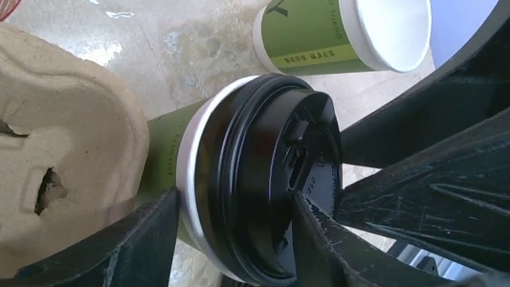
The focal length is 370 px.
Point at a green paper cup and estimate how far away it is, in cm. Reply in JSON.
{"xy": [358, 17], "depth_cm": 21.3}
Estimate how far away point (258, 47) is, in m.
0.296
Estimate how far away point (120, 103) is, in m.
0.152
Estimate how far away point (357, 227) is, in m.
0.142
